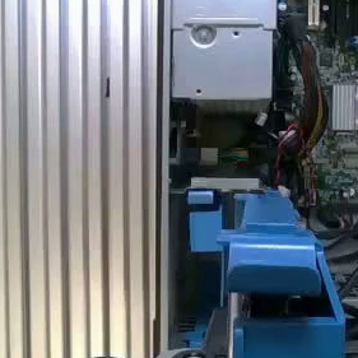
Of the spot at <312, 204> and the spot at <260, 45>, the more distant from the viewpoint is the spot at <312, 204>.
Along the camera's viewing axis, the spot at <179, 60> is 31.6 centimeters out.
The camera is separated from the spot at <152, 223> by 48.7 centimeters.
